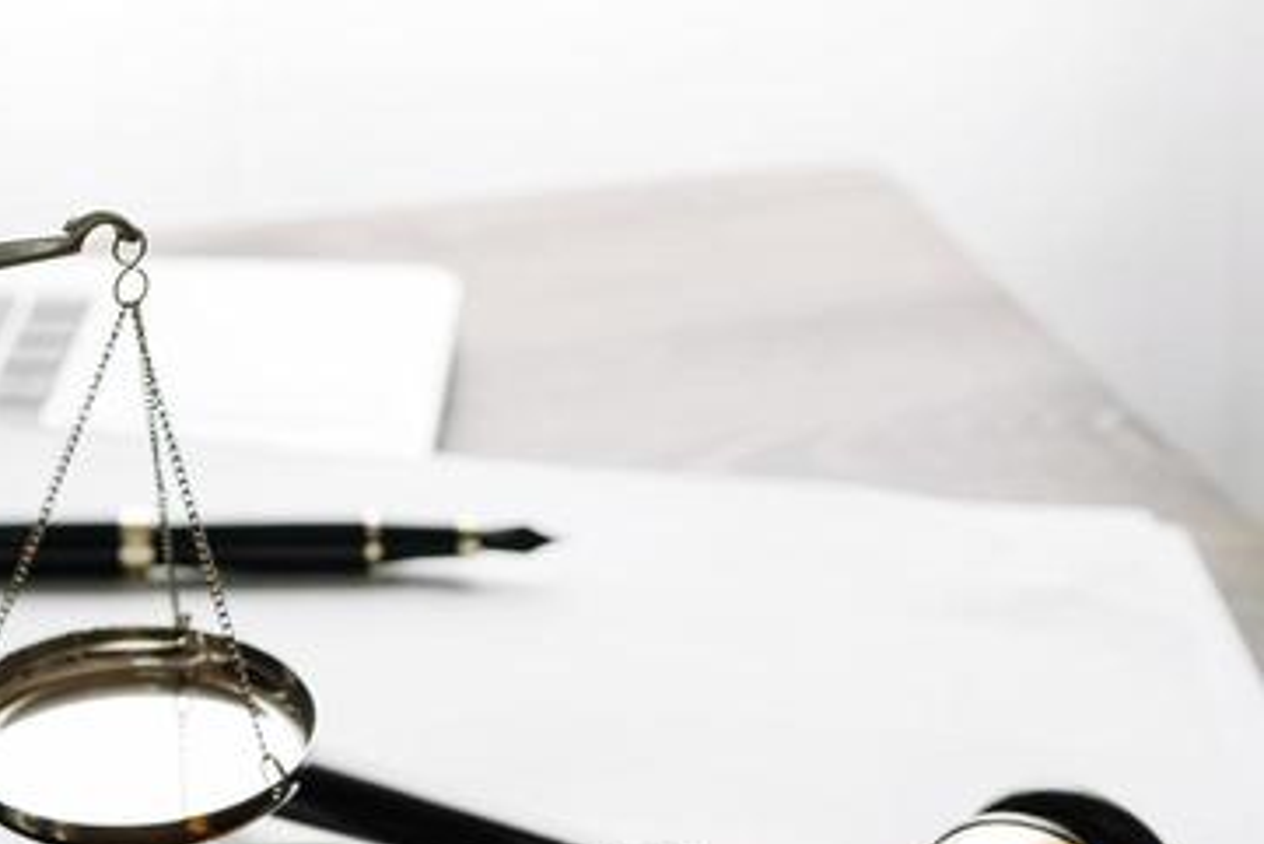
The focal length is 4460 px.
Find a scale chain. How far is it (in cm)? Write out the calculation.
Location: (190, 516)
Endpoints: (120, 243), (274, 789)
Size in pixels = √((274 − 120)² + (789 − 243)²) = 567 px
Physical size ≈ 7.6 cm
Depth = focal length × physical size ÷ size in pixels = 4460 × 7.6 ÷ 567 = 59.8 cm
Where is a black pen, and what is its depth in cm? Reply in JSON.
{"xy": [225, 537], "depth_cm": 77.2}
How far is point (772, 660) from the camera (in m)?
0.731
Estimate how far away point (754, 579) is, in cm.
76.4
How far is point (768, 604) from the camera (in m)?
0.753
